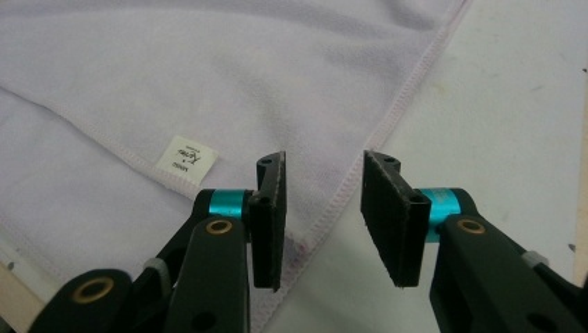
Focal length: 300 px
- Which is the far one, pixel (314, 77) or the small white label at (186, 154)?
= pixel (314, 77)
